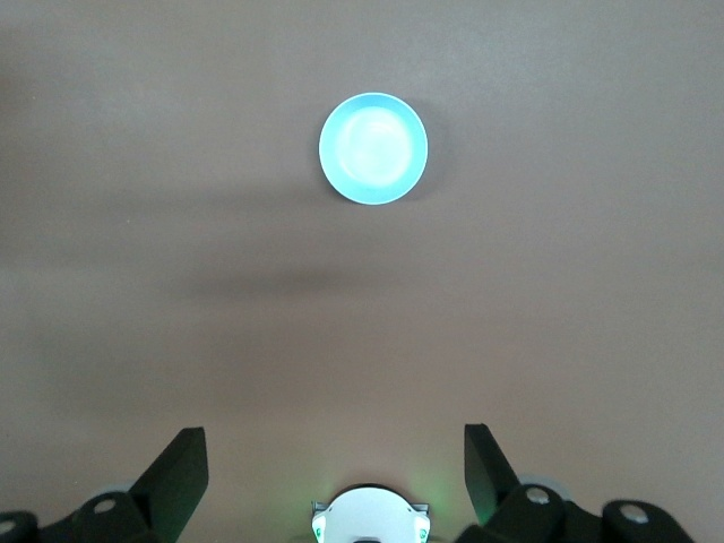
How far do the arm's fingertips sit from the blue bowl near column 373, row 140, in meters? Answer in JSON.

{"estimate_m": 0.404}

